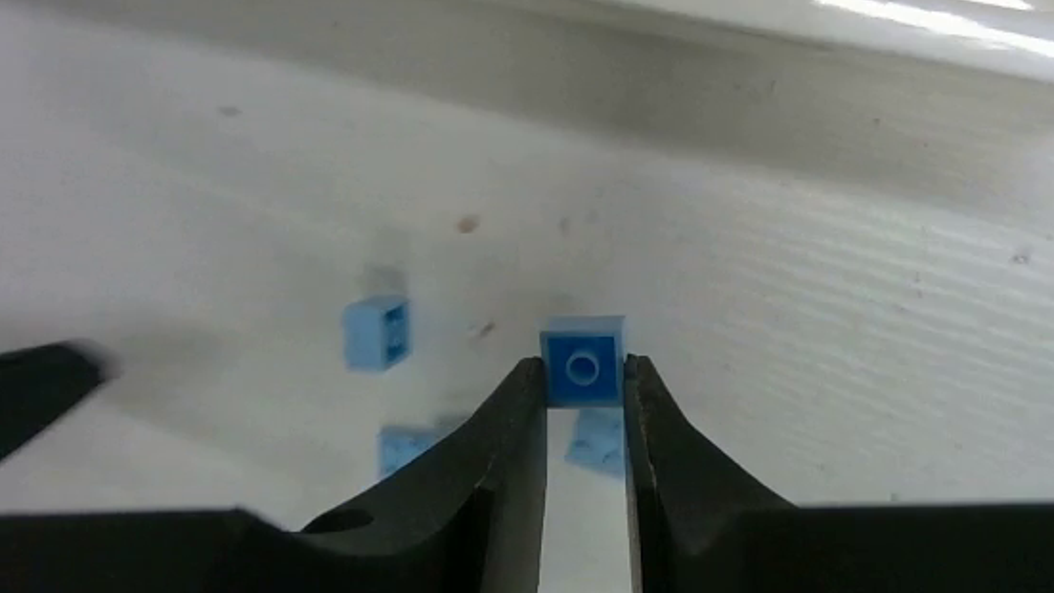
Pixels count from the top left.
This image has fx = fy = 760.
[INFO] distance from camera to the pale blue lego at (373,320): 181 mm
